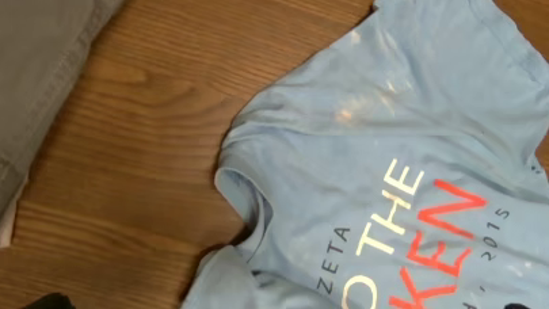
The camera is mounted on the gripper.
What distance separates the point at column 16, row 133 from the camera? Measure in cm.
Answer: 27.2 cm
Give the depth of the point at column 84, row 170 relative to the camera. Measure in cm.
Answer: 34.3 cm
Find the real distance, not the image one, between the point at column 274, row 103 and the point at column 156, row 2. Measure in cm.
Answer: 12.3 cm
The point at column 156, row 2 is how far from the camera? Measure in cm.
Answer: 35.5 cm
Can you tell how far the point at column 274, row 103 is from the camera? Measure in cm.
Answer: 36.7 cm
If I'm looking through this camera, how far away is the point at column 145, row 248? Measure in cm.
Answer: 34.9 cm
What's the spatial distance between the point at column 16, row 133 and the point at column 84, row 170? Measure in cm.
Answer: 7.5 cm
